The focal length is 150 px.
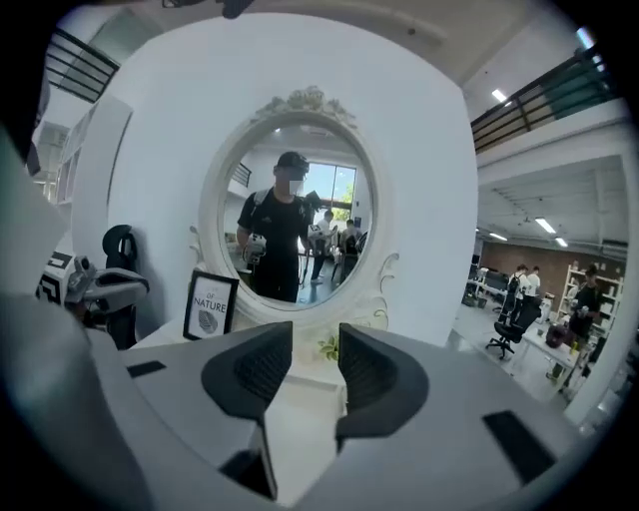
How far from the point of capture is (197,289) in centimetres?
36.4

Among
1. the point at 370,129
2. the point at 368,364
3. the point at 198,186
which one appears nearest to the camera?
the point at 368,364

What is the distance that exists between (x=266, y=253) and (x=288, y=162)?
28.2 cm

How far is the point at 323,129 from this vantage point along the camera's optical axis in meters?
0.37

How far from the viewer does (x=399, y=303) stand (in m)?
0.42

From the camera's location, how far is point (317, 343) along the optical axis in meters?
0.37

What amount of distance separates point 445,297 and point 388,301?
252mm

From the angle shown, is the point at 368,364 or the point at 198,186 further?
the point at 198,186

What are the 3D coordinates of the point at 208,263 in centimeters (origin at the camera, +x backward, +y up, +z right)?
(-39.0, -3.4, -32.8)

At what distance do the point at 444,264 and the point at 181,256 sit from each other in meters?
0.92

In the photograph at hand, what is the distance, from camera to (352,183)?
406 mm

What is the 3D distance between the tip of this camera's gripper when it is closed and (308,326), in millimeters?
355

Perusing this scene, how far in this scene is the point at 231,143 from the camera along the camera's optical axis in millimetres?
340

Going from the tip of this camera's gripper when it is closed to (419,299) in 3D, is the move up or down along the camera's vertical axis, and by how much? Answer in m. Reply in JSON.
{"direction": "down", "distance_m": 0.101}

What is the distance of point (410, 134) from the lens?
1.175 ft

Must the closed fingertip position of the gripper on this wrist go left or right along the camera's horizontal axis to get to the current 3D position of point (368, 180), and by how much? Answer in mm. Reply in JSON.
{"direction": "right", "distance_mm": 144}

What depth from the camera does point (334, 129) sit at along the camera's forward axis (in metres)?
0.36

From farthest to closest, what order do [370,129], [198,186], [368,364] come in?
1. [198,186]
2. [370,129]
3. [368,364]

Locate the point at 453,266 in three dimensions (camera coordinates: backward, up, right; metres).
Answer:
(-0.424, -0.051, 0.474)

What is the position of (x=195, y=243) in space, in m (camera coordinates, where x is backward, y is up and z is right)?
(-0.391, 0.029, -0.382)

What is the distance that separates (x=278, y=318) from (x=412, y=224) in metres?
0.48

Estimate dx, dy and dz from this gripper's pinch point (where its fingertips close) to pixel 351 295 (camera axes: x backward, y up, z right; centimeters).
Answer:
(-29.5, -6.7, 9.9)

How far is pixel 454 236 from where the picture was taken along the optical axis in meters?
0.41

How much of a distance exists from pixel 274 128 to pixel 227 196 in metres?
0.25

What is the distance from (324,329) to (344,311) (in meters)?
0.08
